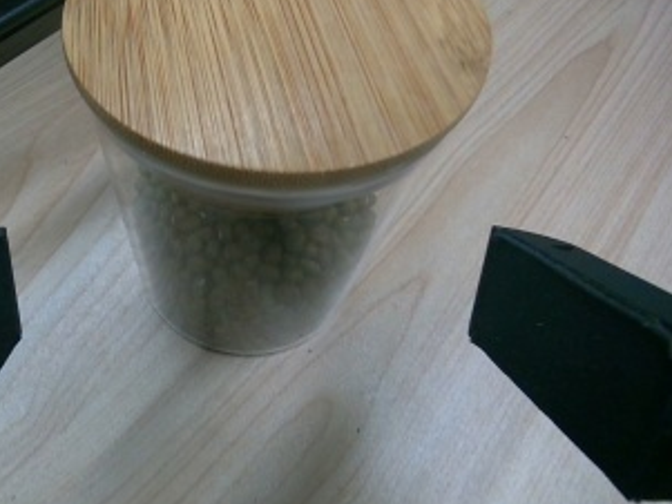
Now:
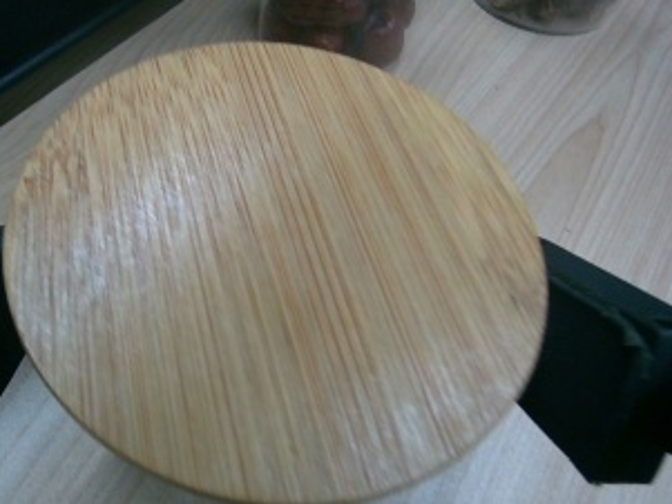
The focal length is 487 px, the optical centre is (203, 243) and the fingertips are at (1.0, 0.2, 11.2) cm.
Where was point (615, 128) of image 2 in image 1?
[623, 48]
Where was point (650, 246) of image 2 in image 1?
[646, 151]
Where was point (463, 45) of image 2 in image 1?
out of view
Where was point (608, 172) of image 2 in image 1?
[611, 87]
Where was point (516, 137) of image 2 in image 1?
[524, 56]
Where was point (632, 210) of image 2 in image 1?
[632, 120]
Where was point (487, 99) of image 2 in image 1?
[499, 22]
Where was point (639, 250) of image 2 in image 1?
[634, 155]
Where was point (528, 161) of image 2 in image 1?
[533, 77]
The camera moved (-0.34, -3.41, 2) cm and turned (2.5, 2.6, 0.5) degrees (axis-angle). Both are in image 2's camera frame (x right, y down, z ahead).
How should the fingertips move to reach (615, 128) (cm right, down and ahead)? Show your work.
Same point in image 1: (623, 48)
Lens distortion: small
Corrected for the turn = (623, 48) rotated by (-2.5, -2.6, -0.5) degrees = (578, 75)
Shift in y = 75 - 128 = -53 px
Pixels from centre = 75 - 243 = -168 px
Depth = (focal length · move down - pixels from centre · move ahead) / shift = (487 · (-3.41) - (-168) · 2) / (-53) = (-1660.67 - (-336)) / (-53) = -1324.67 / (-53) = 25.0 cm
Right of the camera ≈ 21.4 cm
Down from the camera ≈ -6.0 cm
Offset = (right, down, depth) - fingertips = (21.4, -6.0, 25.0) - (1.0, 0.2, 11.2) = (20.4, -6.2, 13.8) cm
Would the fingertips close on that exact spot? no
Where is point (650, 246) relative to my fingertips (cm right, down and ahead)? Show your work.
Same point in image 1: (646, 151)
Lens distortion: small
Corrected for the turn = (646, 151) rotated by (-2.5, -2.6, -0.5) degrees = (604, 172)
Shift in y = 172 - 246 = -74 px
Pixels from centre = 172 - 243 = -71 px
Depth = (focal length · move down - pixels from centre · move ahead) / shift = (487 · (-3.41) - (-71) · 2) / (-74) = (-1660.67 - (-142)) / (-74) = -1518.67 / (-74) = 20.5 cm
Right of the camera ≈ 19.1 cm
Down from the camera ≈ 0.1 cm
Offset = (right, down, depth) - fingertips = (19.1, 0.1, 20.5) - (1.0, 0.2, 11.2) = (18.1, -0.1, 9.3) cm
Would the fingertips close on that exact spot? no
